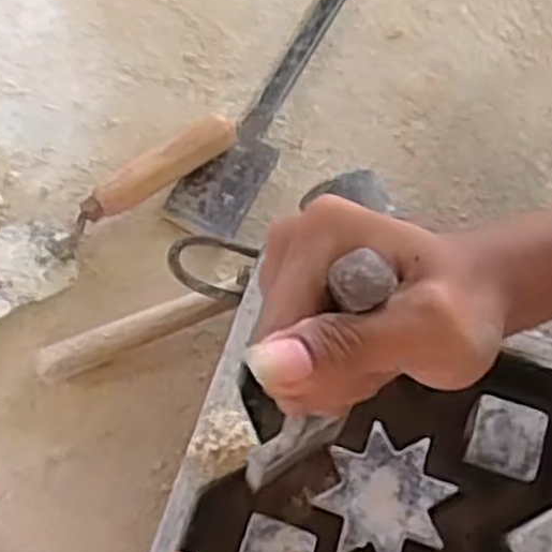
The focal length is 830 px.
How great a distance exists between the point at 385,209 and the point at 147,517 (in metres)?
0.279

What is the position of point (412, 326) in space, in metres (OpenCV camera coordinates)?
(0.043, 0.015, 0.264)

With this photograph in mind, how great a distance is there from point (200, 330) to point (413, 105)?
0.262 m

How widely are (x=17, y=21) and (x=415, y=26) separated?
14.79 inches

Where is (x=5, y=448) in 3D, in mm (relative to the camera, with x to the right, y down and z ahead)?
(-201, 126, 641)

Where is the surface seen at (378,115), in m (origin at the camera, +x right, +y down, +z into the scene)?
(0.089, -0.139, 0.698)

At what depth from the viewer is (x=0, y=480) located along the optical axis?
63.7 centimetres

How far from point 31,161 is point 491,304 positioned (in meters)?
0.522

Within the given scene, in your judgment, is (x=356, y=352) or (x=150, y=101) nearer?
(x=356, y=352)

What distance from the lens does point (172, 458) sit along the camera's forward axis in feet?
2.054

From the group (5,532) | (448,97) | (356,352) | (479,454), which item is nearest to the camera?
(356,352)

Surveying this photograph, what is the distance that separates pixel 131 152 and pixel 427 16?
0.294 meters

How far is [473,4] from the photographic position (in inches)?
29.03

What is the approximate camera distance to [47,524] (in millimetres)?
625

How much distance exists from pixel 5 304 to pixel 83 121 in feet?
0.597

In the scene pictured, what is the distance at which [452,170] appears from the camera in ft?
2.204

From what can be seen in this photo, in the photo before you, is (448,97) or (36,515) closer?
(36,515)

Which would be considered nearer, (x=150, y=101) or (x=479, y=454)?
(x=479, y=454)

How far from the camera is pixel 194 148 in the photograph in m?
0.655

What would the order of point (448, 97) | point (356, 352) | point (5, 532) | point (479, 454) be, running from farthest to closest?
point (448, 97), point (5, 532), point (479, 454), point (356, 352)

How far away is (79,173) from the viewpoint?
0.710 m

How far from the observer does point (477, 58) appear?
71.7 centimetres

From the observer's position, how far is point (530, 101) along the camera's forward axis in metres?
0.699
